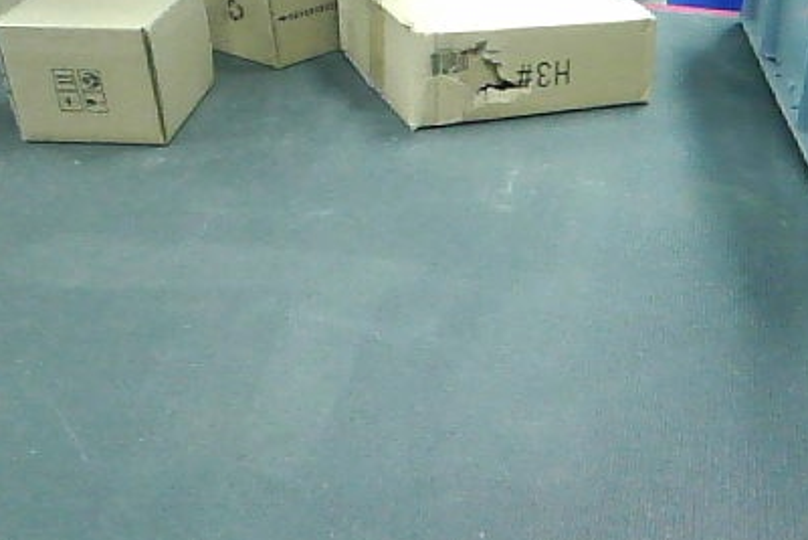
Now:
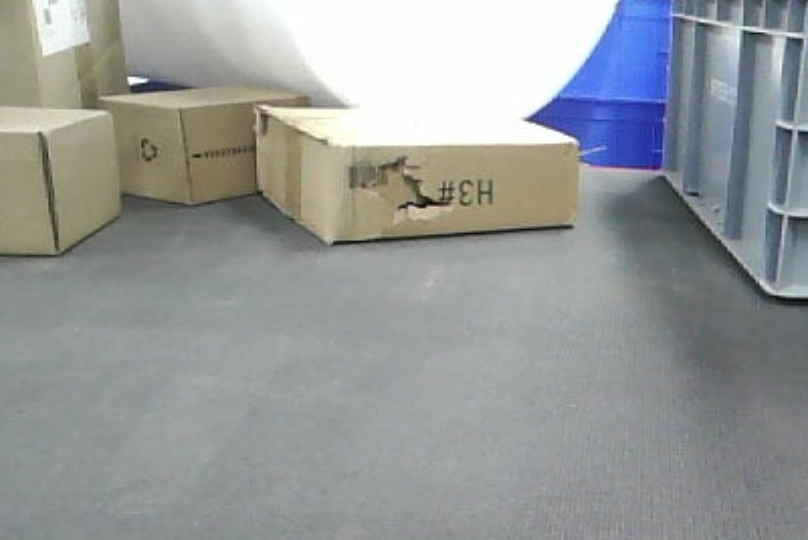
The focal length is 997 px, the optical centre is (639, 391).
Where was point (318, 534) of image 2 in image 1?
[425, 501]
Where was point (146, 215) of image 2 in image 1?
[238, 82]
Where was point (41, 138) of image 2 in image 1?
[144, 34]
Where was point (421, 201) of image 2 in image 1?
[500, 83]
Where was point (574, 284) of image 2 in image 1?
[646, 189]
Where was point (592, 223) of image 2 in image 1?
[667, 97]
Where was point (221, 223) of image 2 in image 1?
[309, 96]
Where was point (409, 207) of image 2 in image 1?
[488, 89]
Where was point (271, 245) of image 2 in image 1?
[359, 131]
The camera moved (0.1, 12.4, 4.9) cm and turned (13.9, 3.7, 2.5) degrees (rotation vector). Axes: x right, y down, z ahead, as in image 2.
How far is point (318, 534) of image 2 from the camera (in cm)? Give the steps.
Match in image 1: (425, 501)
Lens distortion: small
With the camera's turn undone = (425, 501) rotated by (-13.9, -3.7, -2.5) degrees = (352, 774)
Shift in y = 774 - 534 = 240 px
Pixels from centre = 774 - 391 = 383 px
Depth = (focal length · move down - pixels from centre · move ahead) / shift = (997 · 12.4 - 383 · 4.9) / 240 = (12362.8 - 1876.7) / 240 = 10486.1 / 240 = 43.7 cm
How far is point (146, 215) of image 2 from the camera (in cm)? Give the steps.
Match in image 1: (238, 82)
Lens distortion: small
With the camera's turn undone = (238, 82) rotated by (-13.9, -3.7, -2.5) degrees = (172, 347)
Shift in y = 347 - 215 = 132 px
Pixels from centre = 347 - 391 = -44 px
Depth = (focal length · move down - pixels from centre · move ahead) / shift = (997 · 12.4 - (-44) · 4.9) / 132 = (12362.8 - (-215.6)) / 132 = 12578.4 / 132 = 95.3 cm
